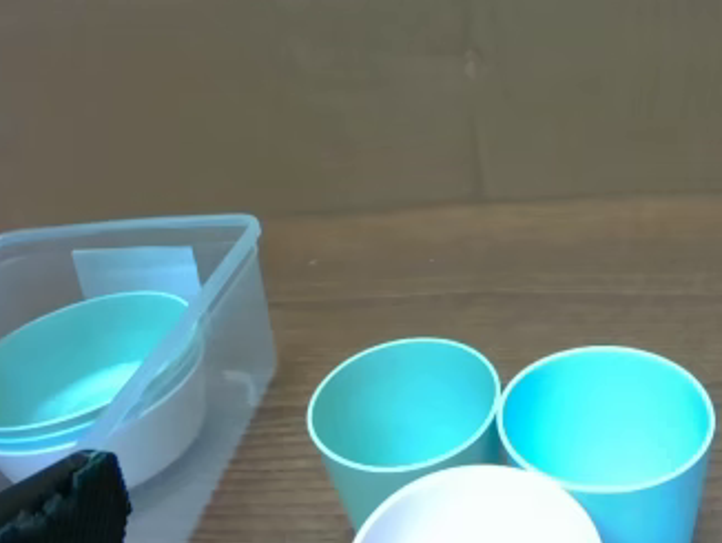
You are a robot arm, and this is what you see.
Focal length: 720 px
<question>Which side of the teal cup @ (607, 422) do I put my fingers on to slide it closer to the gripper, right or left, in the camera view?
[A] right [B] left</question>
<answer>[A]</answer>
<question>Where would you grab the teal cup, its right or left side, to pull it in toward the middle of the image?
[A] right [B] left</question>
<answer>[B]</answer>
